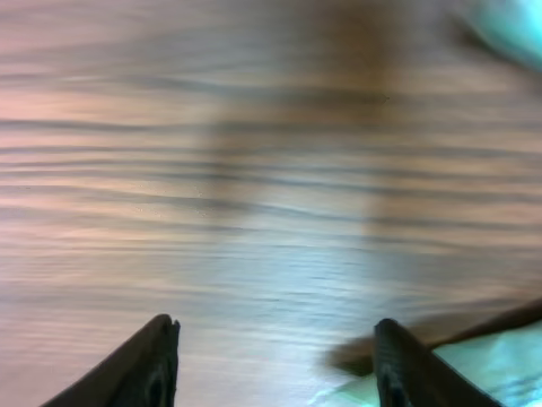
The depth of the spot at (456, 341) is 125 millimetres.
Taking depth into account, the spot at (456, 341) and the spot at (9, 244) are 158 millimetres apart.
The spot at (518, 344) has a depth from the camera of 117 millimetres.
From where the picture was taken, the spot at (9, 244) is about 127 millimetres away.
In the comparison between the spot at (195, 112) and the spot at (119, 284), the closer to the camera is the spot at (195, 112).
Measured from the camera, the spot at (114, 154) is 107 millimetres away.
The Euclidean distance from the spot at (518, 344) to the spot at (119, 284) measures 137 millimetres.
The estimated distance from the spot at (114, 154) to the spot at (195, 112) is 28 millimetres.
